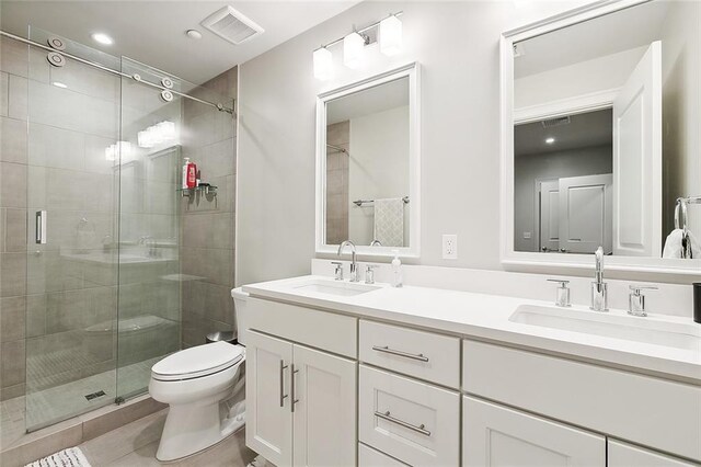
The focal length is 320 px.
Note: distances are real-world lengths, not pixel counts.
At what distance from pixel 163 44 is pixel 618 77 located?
8.50 ft

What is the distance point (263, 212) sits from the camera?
232 cm

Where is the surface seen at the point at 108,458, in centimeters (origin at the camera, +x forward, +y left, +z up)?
(161, 123, -115)

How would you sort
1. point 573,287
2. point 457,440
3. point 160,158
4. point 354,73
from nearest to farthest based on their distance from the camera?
point 457,440, point 573,287, point 354,73, point 160,158

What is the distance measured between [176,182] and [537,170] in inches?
95.6

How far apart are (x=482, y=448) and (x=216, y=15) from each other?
2.43 m

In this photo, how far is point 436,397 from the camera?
0.96 m

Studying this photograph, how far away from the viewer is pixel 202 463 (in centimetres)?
159

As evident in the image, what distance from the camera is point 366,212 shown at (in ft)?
5.90

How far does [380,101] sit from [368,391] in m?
1.44

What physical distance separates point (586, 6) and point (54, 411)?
3236 millimetres

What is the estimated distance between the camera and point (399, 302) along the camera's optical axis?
118cm

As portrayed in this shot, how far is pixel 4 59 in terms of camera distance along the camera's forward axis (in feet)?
6.68

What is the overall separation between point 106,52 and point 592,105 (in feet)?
9.74

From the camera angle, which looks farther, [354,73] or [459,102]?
[354,73]

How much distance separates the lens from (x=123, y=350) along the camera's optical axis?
83.7 inches

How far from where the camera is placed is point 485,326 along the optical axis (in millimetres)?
888

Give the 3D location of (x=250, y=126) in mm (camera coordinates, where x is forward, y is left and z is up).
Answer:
(2410, 766, 816)

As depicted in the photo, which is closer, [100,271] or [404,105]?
[404,105]

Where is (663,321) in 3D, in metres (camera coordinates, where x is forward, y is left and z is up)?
(0.95, -0.95, -0.27)

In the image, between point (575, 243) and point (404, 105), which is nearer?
point (575, 243)

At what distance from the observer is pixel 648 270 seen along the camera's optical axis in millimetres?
1072

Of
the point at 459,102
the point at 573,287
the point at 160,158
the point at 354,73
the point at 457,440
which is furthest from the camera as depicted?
the point at 160,158
